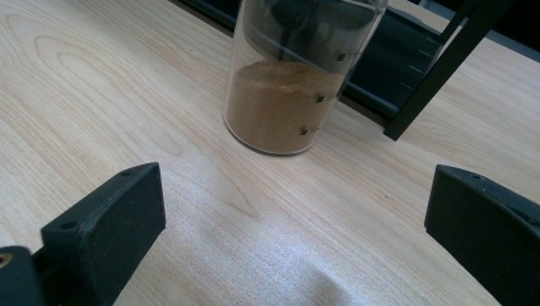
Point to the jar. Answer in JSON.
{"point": [289, 96]}
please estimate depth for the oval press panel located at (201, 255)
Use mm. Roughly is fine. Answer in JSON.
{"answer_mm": null}
